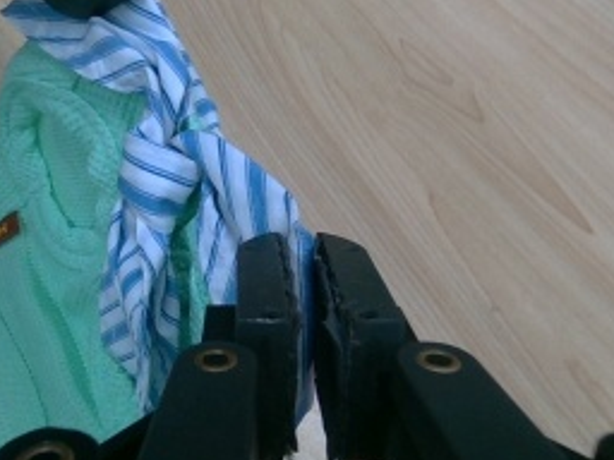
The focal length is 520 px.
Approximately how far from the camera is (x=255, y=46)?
10.49 inches

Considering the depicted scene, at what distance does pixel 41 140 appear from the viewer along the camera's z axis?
158 millimetres

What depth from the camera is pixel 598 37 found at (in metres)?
0.299

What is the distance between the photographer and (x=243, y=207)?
3.67 inches

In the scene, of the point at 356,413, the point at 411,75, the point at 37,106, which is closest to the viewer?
the point at 356,413

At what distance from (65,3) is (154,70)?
0.035 metres

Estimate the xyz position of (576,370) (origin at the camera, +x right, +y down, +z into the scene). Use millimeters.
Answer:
(109, 57, 221)

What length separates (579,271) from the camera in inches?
9.44

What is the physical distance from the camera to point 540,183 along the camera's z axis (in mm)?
256

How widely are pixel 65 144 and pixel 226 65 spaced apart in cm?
12.6

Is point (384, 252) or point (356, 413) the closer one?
point (356, 413)

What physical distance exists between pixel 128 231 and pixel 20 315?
0.397ft

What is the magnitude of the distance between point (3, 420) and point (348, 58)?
0.225m

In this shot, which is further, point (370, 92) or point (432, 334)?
point (370, 92)

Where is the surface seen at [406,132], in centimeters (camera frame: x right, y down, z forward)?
(4.7, -4.6, 25.7)

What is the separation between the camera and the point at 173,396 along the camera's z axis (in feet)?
0.200

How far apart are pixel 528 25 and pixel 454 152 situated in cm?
9.7

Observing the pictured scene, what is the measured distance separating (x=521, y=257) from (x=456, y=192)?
0.040m

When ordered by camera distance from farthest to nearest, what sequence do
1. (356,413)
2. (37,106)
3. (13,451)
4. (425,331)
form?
(425,331) → (37,106) → (356,413) → (13,451)

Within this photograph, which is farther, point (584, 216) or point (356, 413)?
point (584, 216)

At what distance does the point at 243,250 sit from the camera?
89mm

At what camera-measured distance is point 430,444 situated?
0.060 metres

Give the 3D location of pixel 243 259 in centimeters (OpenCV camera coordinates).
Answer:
(-1.1, 0.5, 8.7)
